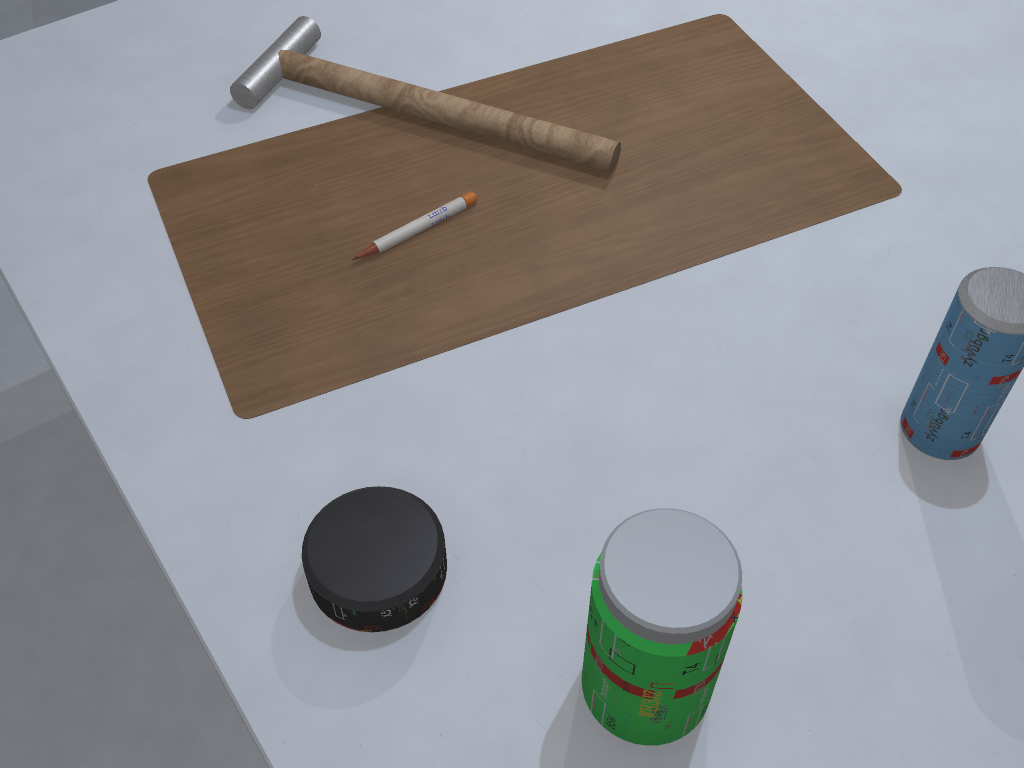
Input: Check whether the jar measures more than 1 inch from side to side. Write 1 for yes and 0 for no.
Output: 1
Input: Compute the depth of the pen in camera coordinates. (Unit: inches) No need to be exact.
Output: 34
